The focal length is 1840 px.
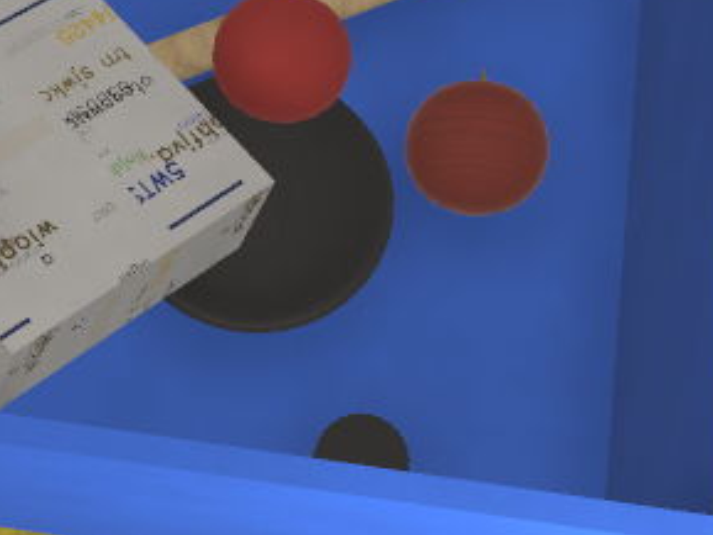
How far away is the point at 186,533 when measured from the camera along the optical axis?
864 mm

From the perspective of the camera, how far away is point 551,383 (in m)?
0.97

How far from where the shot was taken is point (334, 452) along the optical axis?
0.93 metres

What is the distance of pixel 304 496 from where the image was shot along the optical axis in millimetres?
737

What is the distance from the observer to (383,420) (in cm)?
93.4

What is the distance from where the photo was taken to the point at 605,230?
997 millimetres

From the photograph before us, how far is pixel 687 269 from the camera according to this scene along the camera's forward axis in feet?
2.78

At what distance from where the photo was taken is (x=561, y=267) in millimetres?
988

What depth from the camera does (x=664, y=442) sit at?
33.29 inches
